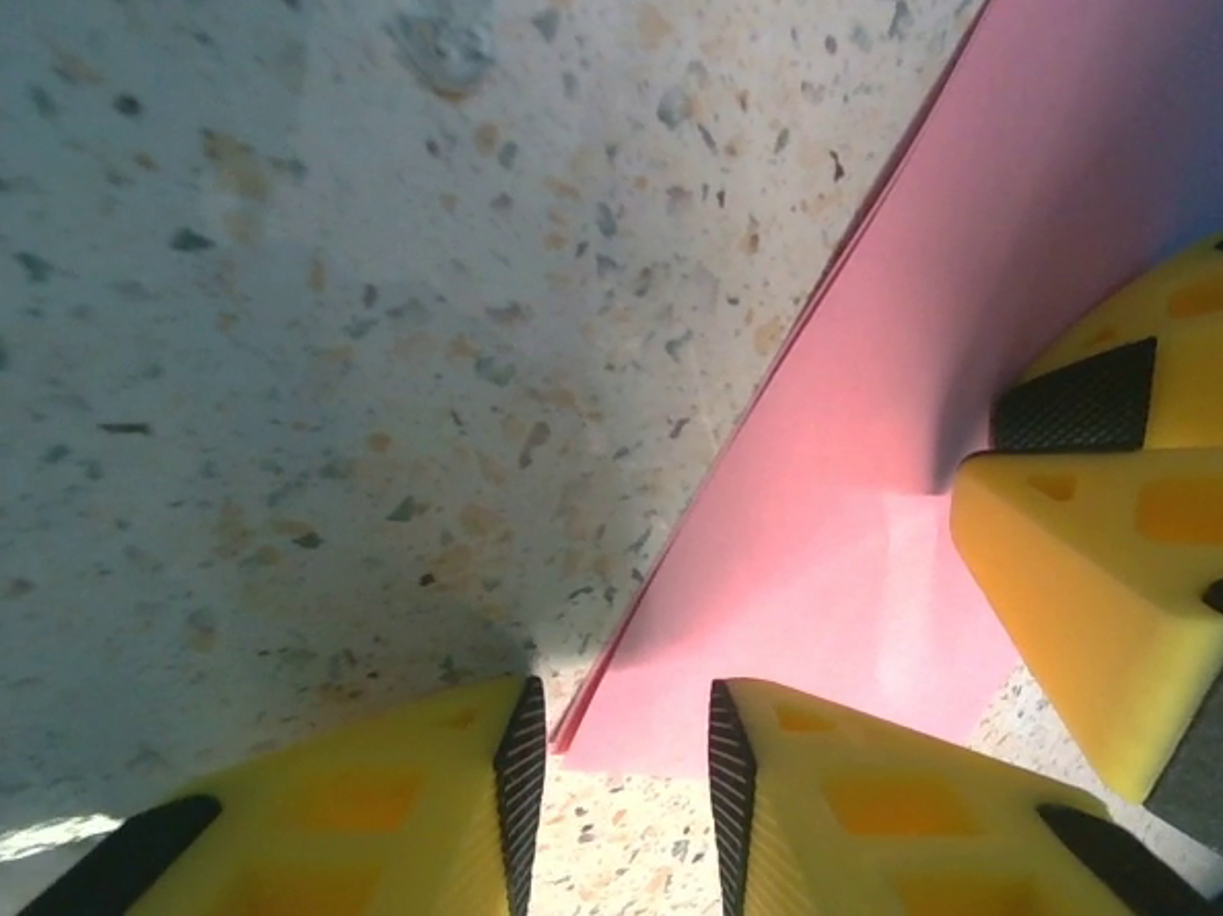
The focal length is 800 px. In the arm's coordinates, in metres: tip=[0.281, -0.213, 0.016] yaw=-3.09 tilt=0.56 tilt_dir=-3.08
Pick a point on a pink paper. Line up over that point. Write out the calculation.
Pink paper: at (1098, 132)
Spot straight below the gripper: (598, 680)
Gap right in the image ~ 0.075 m
Gap up in the image ~ 0.059 m
Image right, in the arm's axes = (cos(yaw), sin(yaw)) = (cos(-3.09), sin(-3.09)) = (-0.999, -0.052)
Image up, in the arm's axes = (-sin(yaw), cos(yaw)) = (0.052, -0.999)
Move = gap right * image right + gap up * image up = 0.075 * (-0.999, -0.052) + 0.059 * (0.052, -0.999) = (-0.072, -0.063) m
Goal = tip + move = (0.281, -0.213) + (-0.072, -0.063) = (0.209, -0.276) m
Distance to move = sqrt((-0.072)**2 + (-0.063)**2) = 0.096 m
Already lined up (within 0.02 m)? 0.096 >= 0.02, so no
